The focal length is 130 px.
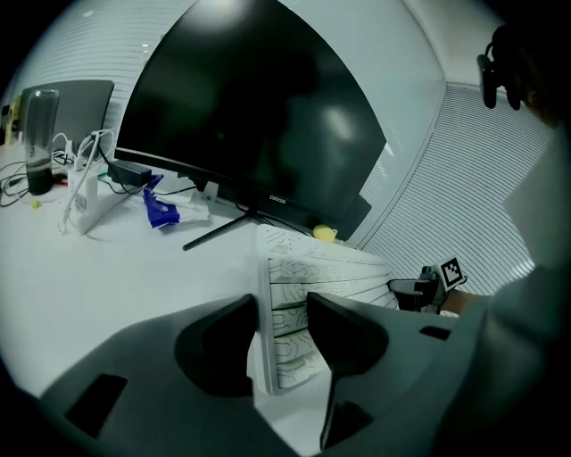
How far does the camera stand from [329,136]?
0.875ft

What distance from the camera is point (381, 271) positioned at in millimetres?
196

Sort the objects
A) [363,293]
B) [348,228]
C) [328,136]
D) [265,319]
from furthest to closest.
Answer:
1. [348,228]
2. [328,136]
3. [363,293]
4. [265,319]

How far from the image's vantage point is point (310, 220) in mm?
493

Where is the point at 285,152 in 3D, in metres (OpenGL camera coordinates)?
(0.001, 0.150, -0.245)

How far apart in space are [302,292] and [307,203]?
270mm

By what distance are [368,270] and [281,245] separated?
0.434ft

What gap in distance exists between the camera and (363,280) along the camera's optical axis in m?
0.149

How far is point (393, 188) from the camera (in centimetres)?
67.5

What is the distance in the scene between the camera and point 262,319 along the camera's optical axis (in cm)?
8.6

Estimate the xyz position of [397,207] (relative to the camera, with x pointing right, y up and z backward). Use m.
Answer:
(0.696, 0.125, -0.683)

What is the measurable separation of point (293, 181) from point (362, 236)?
74.4 centimetres

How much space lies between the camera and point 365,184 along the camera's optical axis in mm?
599

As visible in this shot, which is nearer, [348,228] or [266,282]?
[266,282]

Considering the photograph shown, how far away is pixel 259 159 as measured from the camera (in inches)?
9.13

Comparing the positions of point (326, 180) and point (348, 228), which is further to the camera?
point (348, 228)

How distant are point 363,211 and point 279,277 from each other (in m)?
0.656

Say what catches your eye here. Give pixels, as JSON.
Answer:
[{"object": "white power strip", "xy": [84, 192]}, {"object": "dark tumbler", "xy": [37, 148]}]
